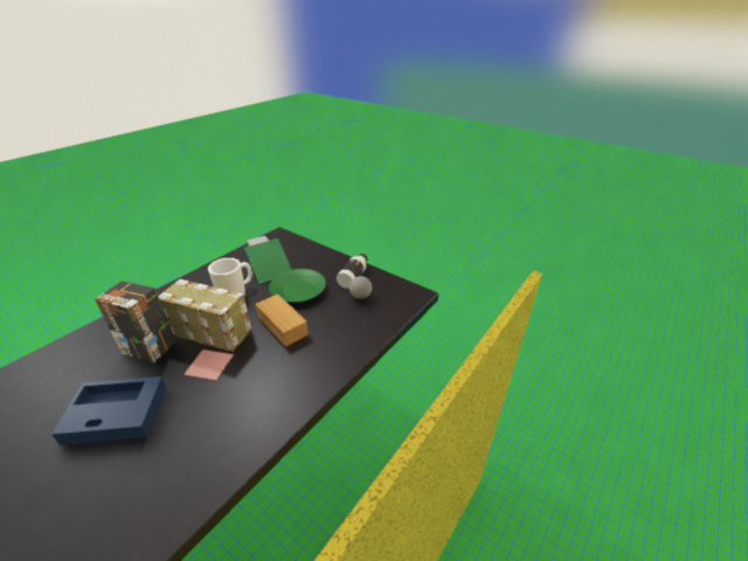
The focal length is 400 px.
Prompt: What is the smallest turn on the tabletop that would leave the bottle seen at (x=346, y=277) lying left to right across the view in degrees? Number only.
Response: 68

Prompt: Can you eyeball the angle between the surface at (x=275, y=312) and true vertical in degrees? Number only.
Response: 89

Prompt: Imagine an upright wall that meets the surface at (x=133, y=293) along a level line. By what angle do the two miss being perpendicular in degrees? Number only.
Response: 1

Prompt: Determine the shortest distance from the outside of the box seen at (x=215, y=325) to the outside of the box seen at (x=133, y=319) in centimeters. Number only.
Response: 1.3

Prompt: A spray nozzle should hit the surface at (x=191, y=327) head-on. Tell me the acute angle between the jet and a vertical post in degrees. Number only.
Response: 90

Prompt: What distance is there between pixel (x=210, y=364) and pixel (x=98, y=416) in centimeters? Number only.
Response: 20.9

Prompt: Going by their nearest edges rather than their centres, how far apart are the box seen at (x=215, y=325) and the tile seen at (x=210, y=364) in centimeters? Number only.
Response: 0.9

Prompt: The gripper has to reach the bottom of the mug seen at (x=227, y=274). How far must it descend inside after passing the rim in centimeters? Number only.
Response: 8.7

